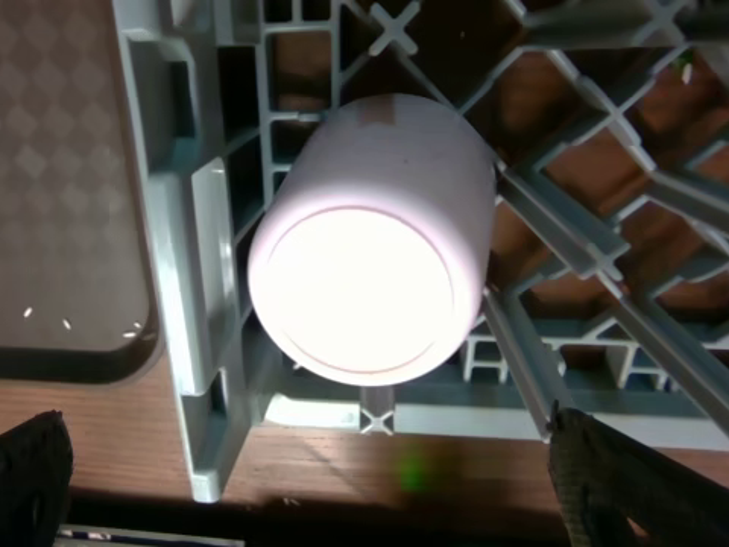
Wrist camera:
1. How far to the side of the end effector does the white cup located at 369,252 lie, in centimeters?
Right by 1.6 centimeters.
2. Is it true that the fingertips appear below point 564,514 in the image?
No.
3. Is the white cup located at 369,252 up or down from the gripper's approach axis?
Up.
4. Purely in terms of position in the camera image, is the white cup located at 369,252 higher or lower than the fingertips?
Higher.
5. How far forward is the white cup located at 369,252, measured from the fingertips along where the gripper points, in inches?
1.3 inches.
